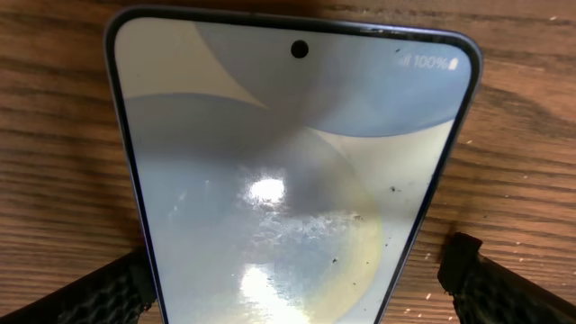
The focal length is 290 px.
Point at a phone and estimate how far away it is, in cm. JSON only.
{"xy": [291, 115], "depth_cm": 6.5}
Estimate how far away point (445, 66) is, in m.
0.060
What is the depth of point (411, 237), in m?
0.086
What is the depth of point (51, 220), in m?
0.086
